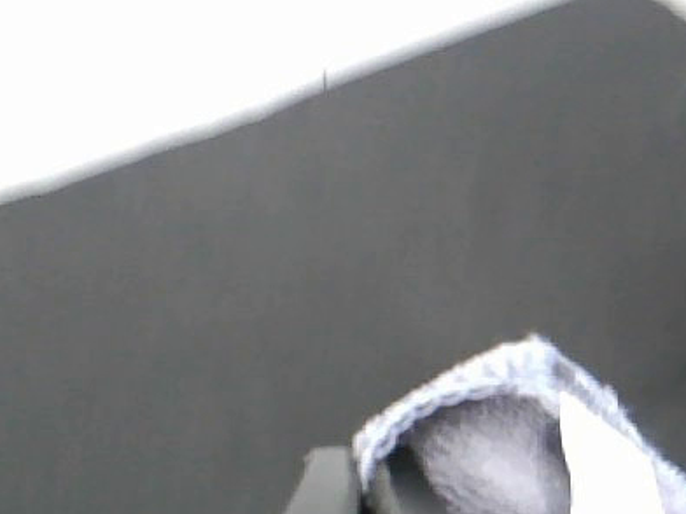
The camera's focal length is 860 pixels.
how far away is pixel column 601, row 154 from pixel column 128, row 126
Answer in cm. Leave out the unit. 46.9
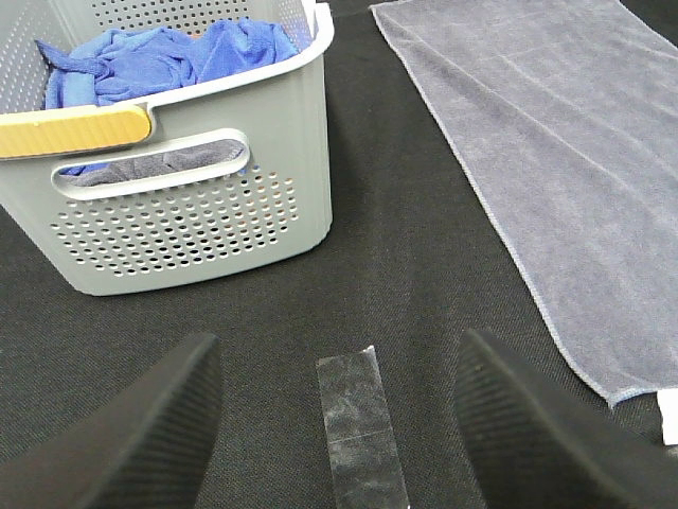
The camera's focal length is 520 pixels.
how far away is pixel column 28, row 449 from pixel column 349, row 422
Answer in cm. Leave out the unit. 22.3
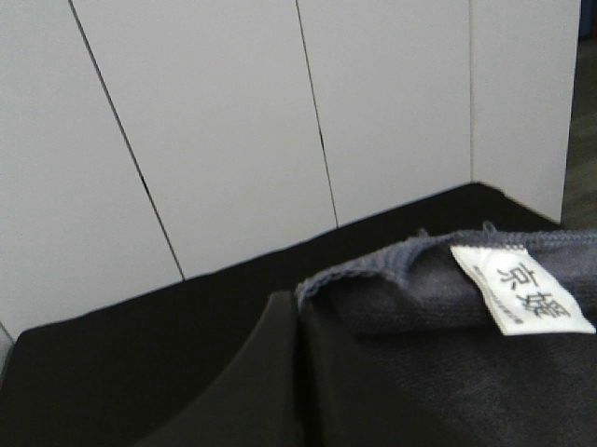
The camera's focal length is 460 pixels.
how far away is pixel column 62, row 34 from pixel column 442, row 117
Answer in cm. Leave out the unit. 65.8
